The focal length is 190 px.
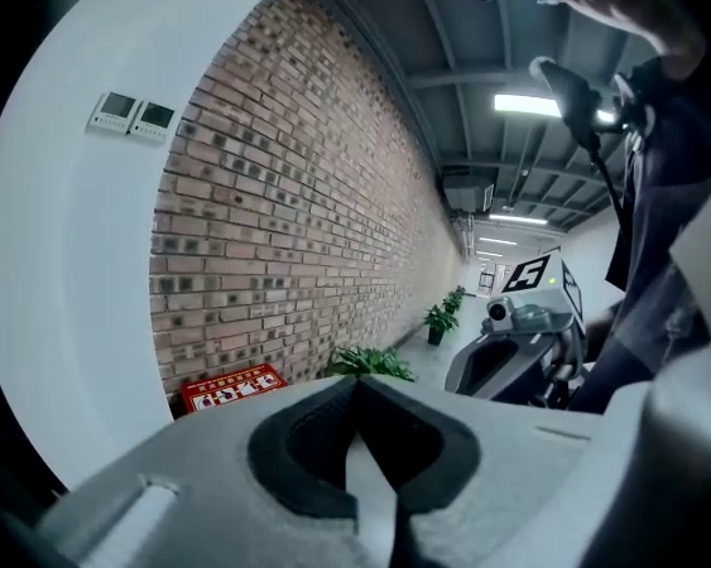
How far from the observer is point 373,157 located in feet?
4.020

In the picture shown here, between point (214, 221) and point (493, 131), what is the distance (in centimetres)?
294.6

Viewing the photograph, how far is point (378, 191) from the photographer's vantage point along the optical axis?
4.506 ft

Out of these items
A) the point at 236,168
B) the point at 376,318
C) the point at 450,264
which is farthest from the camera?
the point at 450,264

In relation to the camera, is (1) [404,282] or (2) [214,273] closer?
(2) [214,273]

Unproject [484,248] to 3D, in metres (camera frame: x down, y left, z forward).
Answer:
(-1.014, -3.615, 4.692)

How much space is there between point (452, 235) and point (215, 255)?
216.45 inches

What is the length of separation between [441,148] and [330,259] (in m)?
2.667

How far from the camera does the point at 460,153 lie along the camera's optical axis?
90.82 inches

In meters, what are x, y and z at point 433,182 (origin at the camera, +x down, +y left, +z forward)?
(-1.646, -1.260, 2.726)

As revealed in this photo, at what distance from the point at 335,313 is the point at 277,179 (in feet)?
2.726

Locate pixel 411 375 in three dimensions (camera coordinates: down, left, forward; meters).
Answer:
(0.608, -0.367, 1.161)

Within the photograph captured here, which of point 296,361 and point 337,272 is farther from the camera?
point 337,272

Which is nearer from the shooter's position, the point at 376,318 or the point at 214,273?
the point at 214,273

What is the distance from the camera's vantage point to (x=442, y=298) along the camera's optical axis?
5.255 m

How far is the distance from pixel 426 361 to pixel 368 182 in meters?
2.206

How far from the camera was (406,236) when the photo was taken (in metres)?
2.019

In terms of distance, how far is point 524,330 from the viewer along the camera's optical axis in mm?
146

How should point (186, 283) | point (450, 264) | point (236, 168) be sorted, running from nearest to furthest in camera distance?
point (186, 283), point (236, 168), point (450, 264)

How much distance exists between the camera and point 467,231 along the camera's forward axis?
4.424 m

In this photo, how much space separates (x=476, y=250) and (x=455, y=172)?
2911 millimetres

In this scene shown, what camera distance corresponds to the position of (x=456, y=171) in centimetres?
268.0

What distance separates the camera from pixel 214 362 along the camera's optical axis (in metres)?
0.609
